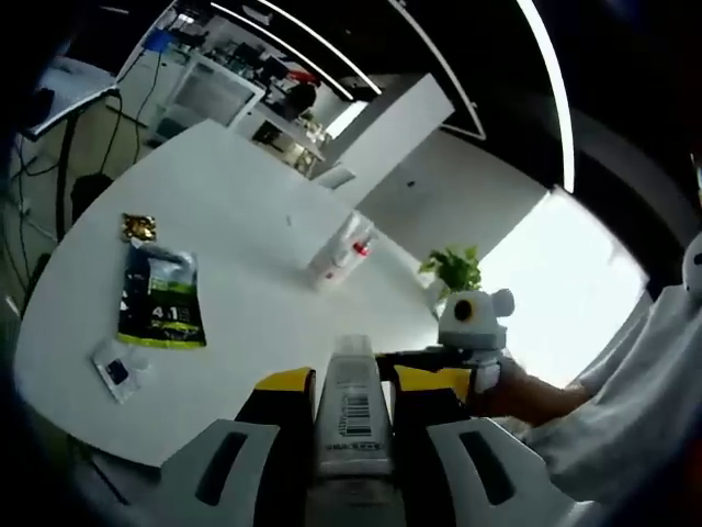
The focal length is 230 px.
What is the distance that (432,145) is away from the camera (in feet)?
11.585

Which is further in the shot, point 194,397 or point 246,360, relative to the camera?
point 246,360

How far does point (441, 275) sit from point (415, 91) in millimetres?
2633

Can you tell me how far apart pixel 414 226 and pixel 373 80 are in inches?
140.70

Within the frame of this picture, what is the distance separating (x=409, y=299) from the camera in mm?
960

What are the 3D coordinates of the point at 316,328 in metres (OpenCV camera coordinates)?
(-0.071, 0.119, 0.412)

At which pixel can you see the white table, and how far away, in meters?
[252,318], 0.320 meters

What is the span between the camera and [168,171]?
1.179 feet

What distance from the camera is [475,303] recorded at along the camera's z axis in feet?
0.703

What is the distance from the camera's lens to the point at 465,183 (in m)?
2.974

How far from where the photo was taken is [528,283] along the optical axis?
208.7 cm

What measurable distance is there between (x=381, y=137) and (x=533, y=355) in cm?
318.7

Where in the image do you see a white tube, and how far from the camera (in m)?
(353, 408), 0.074 m

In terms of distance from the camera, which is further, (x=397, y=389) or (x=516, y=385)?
(x=516, y=385)

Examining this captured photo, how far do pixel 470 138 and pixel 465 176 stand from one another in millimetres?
865

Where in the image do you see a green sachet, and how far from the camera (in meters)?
[161,311], 0.204 meters

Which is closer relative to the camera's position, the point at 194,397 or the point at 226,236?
the point at 194,397

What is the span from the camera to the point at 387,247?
1.377 meters

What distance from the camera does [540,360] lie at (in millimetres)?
1712

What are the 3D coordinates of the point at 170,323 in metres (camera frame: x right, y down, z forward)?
(-0.218, 0.071, 0.205)
